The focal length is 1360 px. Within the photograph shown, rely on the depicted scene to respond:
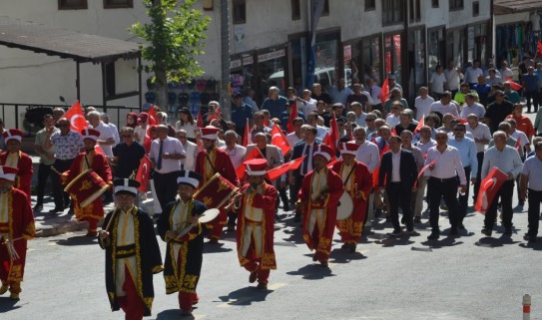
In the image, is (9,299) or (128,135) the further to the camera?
(128,135)

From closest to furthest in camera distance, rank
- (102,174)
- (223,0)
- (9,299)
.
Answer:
(9,299) < (102,174) < (223,0)

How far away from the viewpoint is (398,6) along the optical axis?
138ft

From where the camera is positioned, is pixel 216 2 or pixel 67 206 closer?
pixel 67 206

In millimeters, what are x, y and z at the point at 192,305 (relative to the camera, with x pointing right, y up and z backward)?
(-853, -1576, -14691)

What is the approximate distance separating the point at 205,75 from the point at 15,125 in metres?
4.57

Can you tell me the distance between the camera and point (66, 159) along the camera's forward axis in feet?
69.5

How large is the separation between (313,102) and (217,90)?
4174mm

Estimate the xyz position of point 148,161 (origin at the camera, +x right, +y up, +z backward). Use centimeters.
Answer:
(-190, -3, -2108)

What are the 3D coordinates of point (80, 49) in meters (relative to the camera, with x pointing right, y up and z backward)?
(-3.82, 2.22, -27.28)

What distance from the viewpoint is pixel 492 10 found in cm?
5124

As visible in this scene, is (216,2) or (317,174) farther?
(216,2)

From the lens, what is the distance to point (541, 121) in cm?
2656

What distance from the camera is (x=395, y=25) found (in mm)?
41686

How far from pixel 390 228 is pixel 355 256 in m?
2.81

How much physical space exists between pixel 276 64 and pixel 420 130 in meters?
12.9

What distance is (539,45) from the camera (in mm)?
46877

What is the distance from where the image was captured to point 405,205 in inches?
809

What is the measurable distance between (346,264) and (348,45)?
2056 centimetres

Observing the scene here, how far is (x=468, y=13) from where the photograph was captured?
4864cm

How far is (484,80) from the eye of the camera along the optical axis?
113 feet

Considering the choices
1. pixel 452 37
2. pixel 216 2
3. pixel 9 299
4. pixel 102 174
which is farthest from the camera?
pixel 452 37

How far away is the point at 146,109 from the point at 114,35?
263 inches
